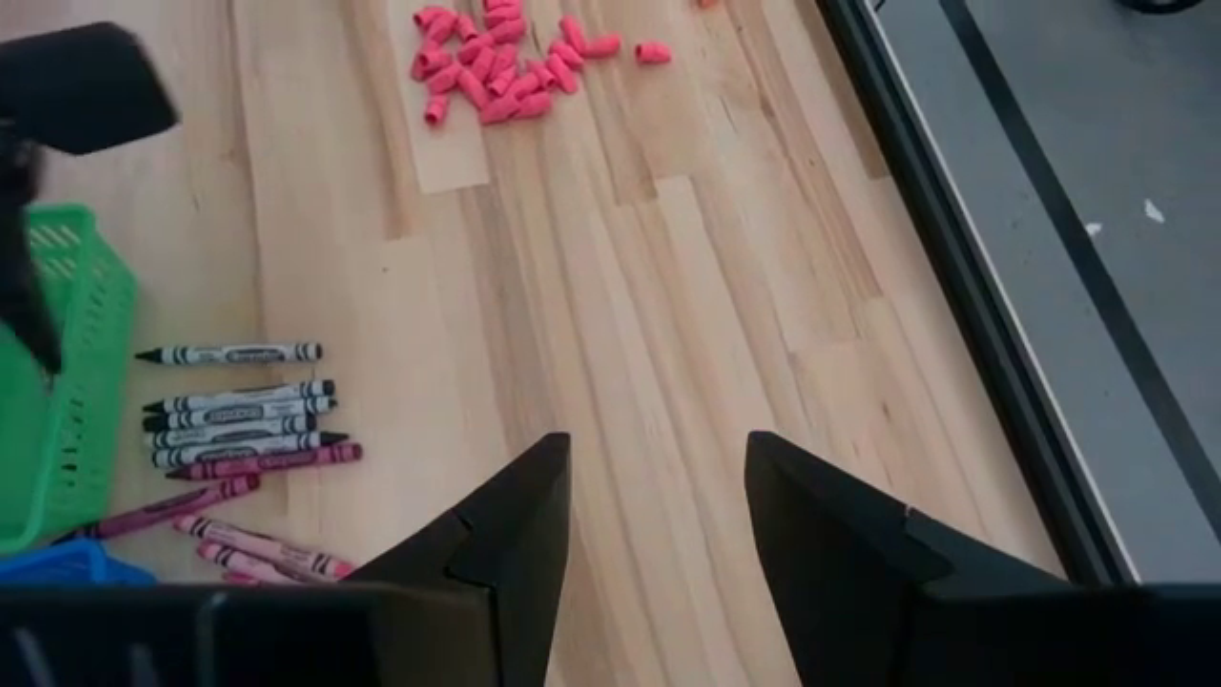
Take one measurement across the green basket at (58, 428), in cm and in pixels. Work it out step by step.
Actual span ~ 14.7 cm
Opposite edges: (39, 540), (81, 206)
Span in the image = sqrt((81 - 39)**2 + (540 - 206)**2) = 337 px
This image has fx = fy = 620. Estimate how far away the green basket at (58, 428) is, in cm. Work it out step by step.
Distance from the camera = focal length * actual span / span in the image = 620 * 14.7 / 337 = 27.0 cm
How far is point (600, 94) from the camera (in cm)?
39.6
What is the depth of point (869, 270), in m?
0.38
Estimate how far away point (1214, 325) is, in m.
1.39
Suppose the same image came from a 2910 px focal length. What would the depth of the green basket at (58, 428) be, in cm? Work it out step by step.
Distance from the camera = focal length * actual span / span in the image = 2910 * 14.7 / 337 = 126.9 cm
